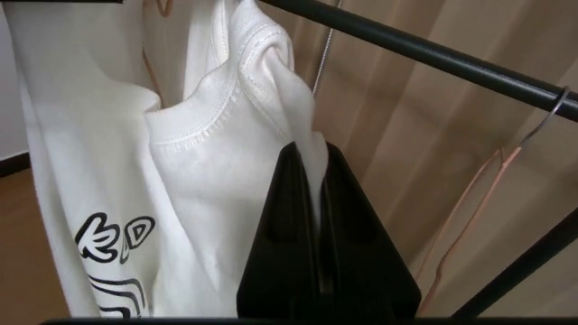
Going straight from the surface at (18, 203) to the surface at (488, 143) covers 168.0cm.
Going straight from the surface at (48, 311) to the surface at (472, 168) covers 133.2cm.
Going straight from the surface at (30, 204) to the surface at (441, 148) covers 157.0cm.
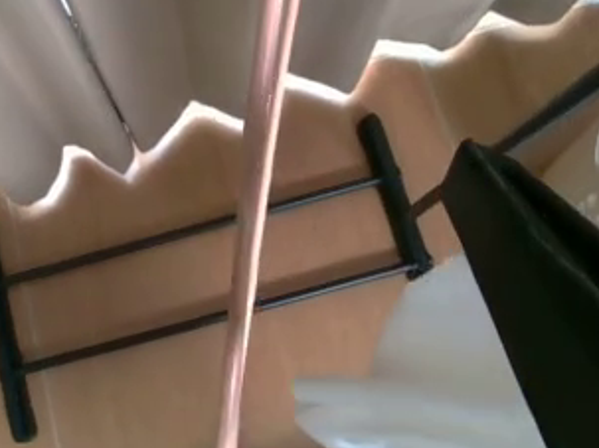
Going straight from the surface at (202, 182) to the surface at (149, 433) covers 44.4cm.
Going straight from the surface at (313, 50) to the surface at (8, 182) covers 54.6cm.
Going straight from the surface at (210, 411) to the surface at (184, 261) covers 25.7cm.
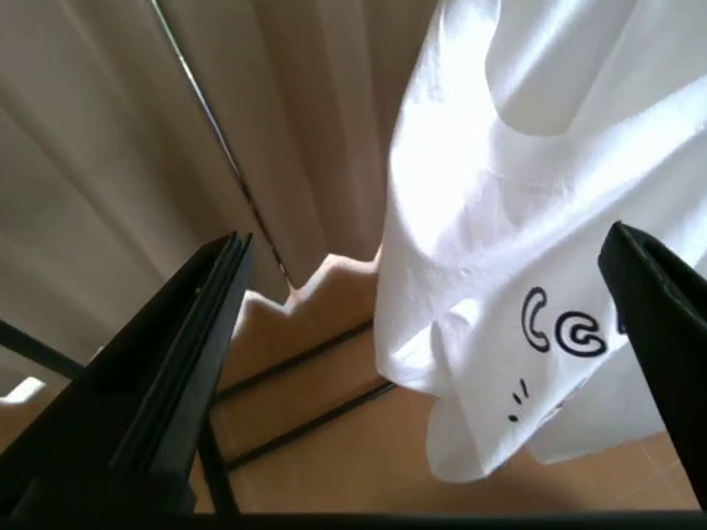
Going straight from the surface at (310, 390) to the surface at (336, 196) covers 45.4cm.
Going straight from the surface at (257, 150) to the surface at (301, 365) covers 54.7cm.
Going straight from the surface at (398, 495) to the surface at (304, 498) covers 19.8cm.
